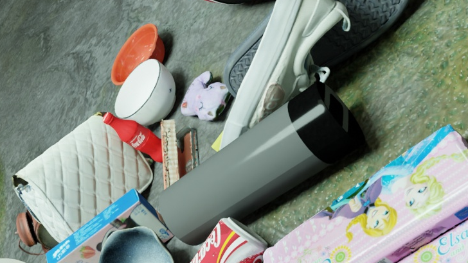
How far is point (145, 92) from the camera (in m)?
0.945
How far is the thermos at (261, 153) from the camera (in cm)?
67.5
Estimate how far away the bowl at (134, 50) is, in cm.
108.8
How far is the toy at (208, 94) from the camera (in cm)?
87.3
